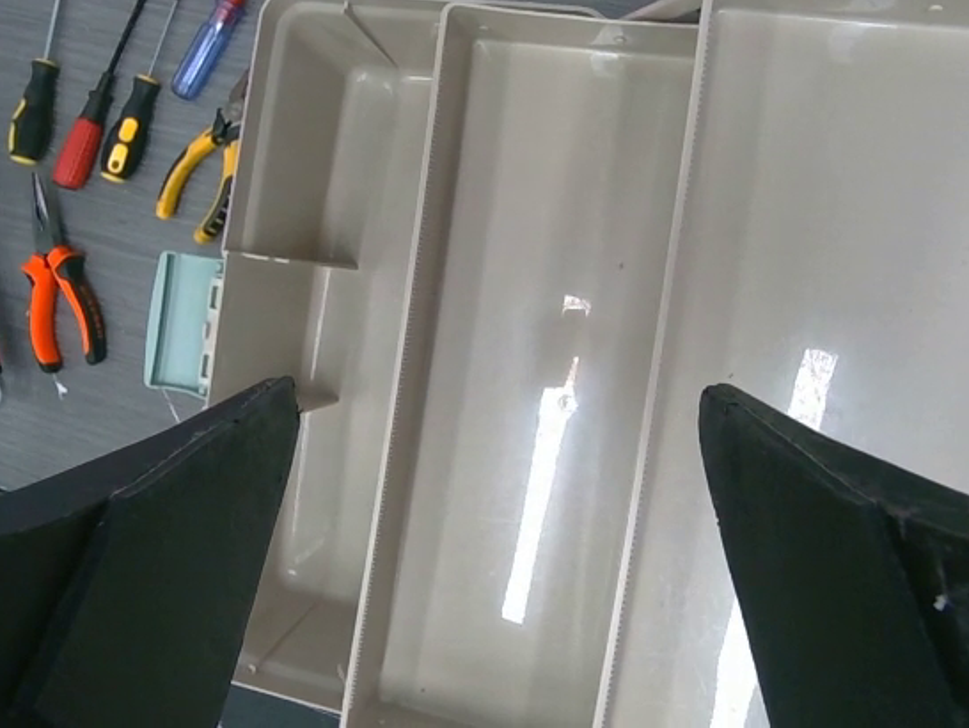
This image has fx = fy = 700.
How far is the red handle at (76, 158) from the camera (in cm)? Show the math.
Actual size ~ 5.5 cm
Opposite edges: (65, 186), (91, 122)
Size in pixels = sqrt((91 - 65)**2 + (186 - 122)**2) = 69 px
Distance = focal length * actual size / size in pixels = 700 * 5.5 / 69 = 55.8 cm
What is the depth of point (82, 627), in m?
0.075
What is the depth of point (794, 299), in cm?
28.5
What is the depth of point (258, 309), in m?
0.455
